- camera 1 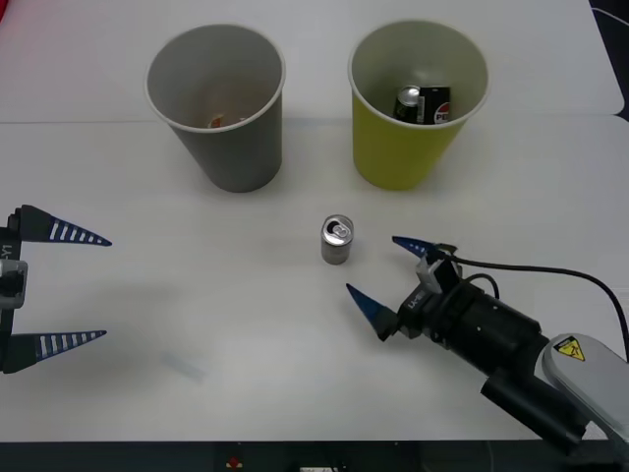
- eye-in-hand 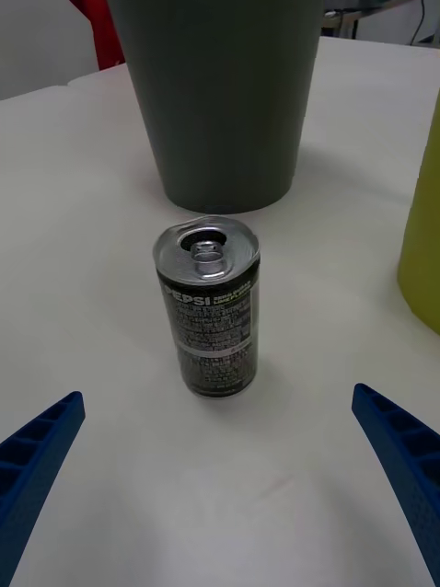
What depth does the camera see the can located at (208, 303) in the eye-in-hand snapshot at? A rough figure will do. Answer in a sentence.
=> The camera is separated from the can located at (208, 303) in the eye-in-hand snapshot by 16 centimetres.
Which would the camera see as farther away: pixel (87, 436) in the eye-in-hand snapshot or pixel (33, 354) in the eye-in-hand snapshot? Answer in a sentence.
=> Between pixel (87, 436) in the eye-in-hand snapshot and pixel (33, 354) in the eye-in-hand snapshot, the greater distance from the camera belongs to pixel (33, 354) in the eye-in-hand snapshot.
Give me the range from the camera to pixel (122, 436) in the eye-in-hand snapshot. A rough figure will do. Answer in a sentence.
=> The z-distance from the camera to pixel (122, 436) in the eye-in-hand snapshot is 21 centimetres.
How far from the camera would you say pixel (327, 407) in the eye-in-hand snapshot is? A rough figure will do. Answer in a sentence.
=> The estimated depth of pixel (327, 407) in the eye-in-hand snapshot from the camera is 22 centimetres.
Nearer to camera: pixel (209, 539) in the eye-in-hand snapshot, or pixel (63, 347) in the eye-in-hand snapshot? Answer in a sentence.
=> Of pixel (209, 539) in the eye-in-hand snapshot and pixel (63, 347) in the eye-in-hand snapshot, the camera is closer to pixel (209, 539) in the eye-in-hand snapshot.
